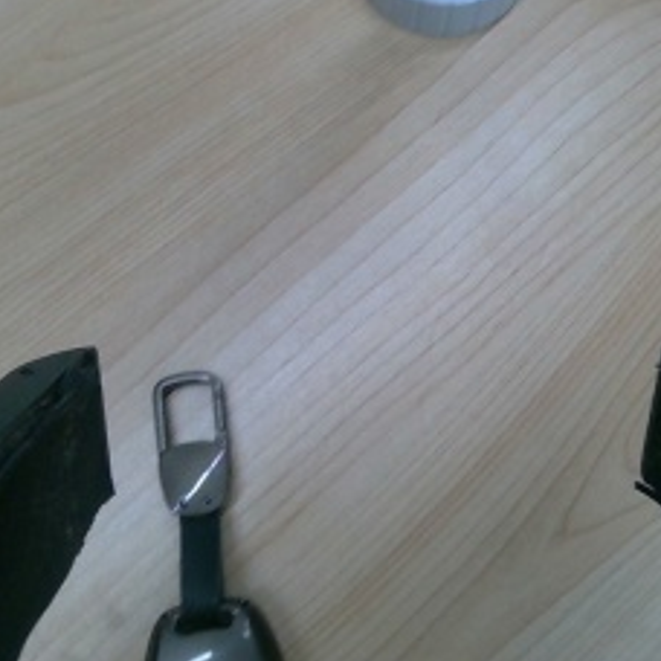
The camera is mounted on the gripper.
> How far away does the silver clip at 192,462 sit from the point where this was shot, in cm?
18.5 cm or so.
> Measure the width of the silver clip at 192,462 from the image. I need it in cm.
I'd say 2.1 cm.
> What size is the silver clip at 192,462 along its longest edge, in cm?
My estimate is 4.3 cm.
